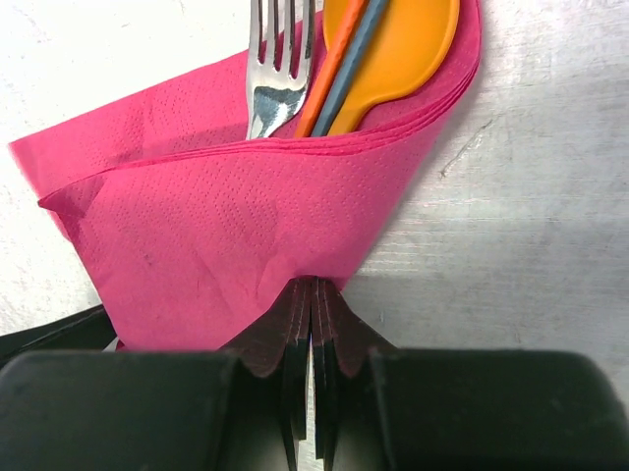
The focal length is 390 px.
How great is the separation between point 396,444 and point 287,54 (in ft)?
0.417

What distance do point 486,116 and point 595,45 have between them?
3.0 cm

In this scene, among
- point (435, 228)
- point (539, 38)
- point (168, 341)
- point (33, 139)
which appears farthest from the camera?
point (33, 139)

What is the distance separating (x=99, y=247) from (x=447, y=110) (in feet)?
0.470

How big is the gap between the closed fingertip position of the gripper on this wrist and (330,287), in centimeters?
2.3

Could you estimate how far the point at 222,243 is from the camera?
0.148 m

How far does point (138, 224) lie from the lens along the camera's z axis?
15.3 cm

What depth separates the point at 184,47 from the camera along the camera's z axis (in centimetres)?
15.4

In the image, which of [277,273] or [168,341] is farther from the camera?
[168,341]

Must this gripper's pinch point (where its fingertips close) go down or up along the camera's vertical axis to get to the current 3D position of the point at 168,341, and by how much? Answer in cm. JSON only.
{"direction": "down", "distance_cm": 3.0}

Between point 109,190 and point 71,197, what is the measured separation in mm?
17

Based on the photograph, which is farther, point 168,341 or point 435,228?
point 168,341

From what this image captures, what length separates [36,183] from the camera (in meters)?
0.209

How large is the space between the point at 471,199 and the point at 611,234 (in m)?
0.038

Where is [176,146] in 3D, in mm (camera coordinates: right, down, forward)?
(-58, -37, 164)

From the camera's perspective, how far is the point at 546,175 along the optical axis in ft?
0.363

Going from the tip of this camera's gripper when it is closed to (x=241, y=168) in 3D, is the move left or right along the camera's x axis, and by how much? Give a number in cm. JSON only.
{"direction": "left", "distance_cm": 2.1}

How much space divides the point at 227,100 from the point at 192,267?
0.222 ft

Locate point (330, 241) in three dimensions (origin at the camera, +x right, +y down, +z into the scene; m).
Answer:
(0.006, 0.003, 0.134)

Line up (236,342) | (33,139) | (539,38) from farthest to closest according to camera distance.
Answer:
1. (33,139)
2. (539,38)
3. (236,342)

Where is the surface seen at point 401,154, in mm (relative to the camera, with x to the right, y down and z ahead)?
(27, -25, 119)

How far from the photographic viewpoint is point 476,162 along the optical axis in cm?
11.8

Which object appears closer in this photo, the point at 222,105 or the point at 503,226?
the point at 503,226

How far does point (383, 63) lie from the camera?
11.6 centimetres

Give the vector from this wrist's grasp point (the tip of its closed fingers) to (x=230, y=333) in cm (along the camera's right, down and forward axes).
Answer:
(-3.3, 2.4, 1.8)

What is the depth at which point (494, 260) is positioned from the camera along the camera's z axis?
12.3cm

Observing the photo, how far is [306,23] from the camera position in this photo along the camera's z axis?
125mm
